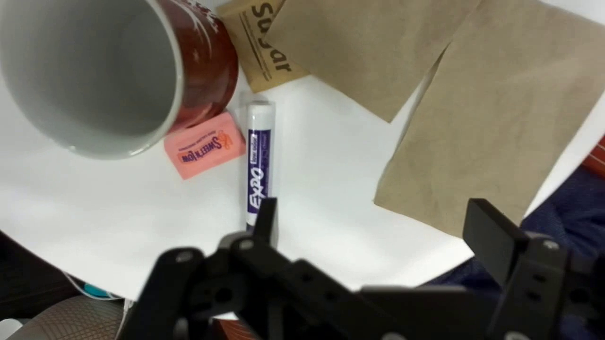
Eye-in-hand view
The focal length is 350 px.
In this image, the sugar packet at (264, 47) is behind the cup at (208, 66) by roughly 0.054 metres.
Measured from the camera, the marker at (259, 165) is 0.255 metres away.
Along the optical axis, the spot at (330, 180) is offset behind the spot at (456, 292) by 0.174 metres.
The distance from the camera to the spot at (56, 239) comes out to 0.302 metres.
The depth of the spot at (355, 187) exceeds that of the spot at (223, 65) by 0.060 metres.
